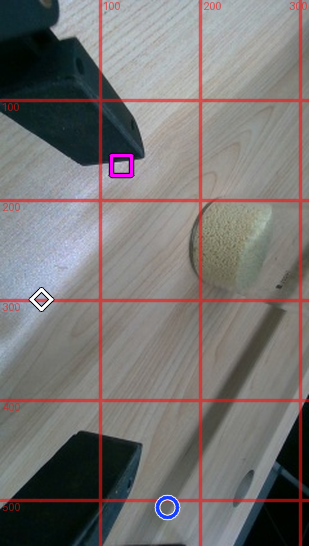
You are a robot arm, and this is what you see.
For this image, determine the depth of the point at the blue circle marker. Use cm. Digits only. 23.5
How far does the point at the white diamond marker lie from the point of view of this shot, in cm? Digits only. 11.7
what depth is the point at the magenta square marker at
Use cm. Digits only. 12.7
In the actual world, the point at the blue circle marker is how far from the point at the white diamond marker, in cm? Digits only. 23.0
